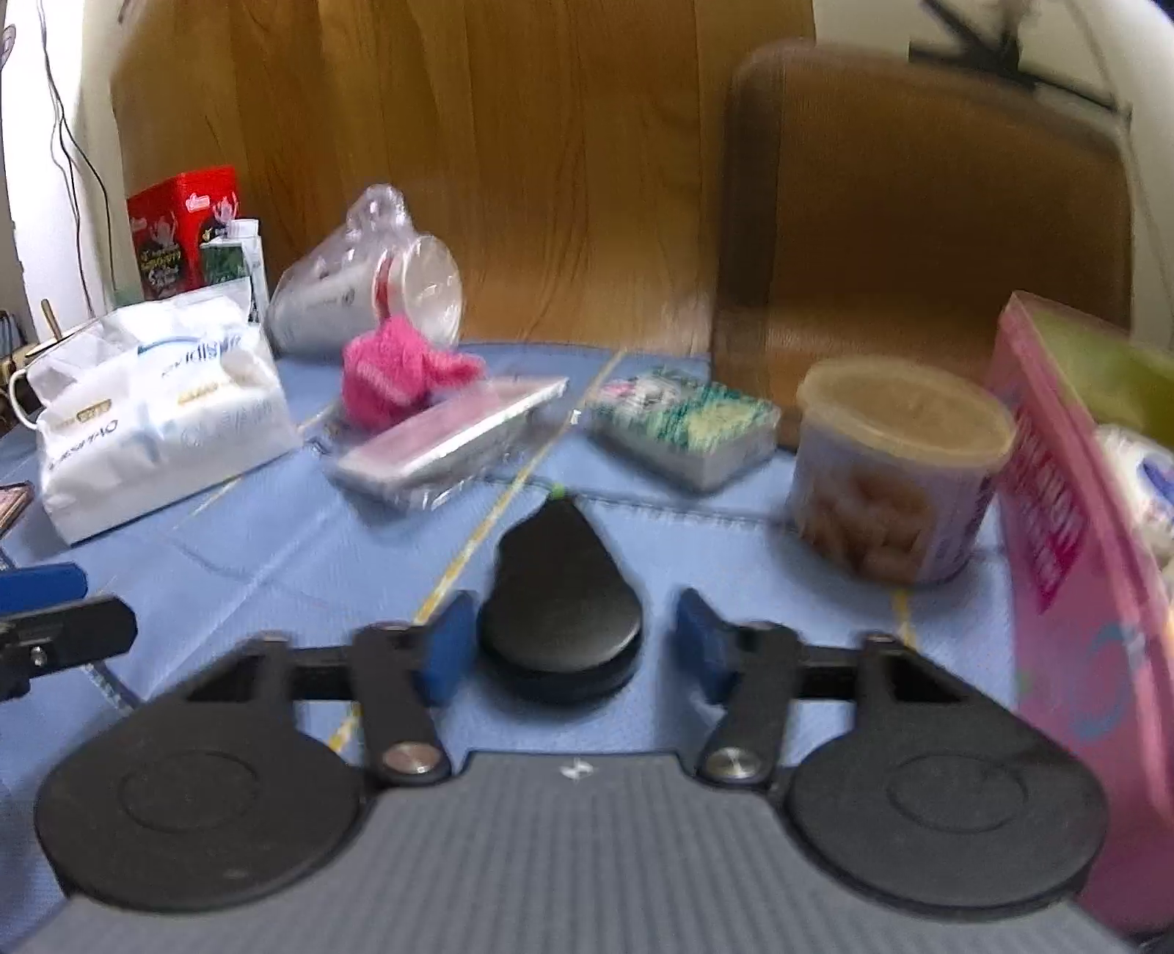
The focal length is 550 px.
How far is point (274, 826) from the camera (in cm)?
4.1
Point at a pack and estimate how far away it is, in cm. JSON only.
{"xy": [158, 419], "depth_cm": 22.4}
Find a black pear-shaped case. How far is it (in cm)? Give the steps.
Location: (562, 610)
Endpoints: (486, 656), (620, 568)
Apparent size = √((620 - 486)² + (656 - 568)²) = 160 px
True size ≈ 4.6 cm
Depth = focal length × true size / apparent size = 550 × 4.6 / 160 = 15.8 cm
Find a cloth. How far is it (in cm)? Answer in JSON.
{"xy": [393, 375], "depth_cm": 27.2}
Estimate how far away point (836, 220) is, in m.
0.320
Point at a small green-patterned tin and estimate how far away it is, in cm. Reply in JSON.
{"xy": [683, 426], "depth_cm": 23.2}
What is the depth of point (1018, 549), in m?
0.159
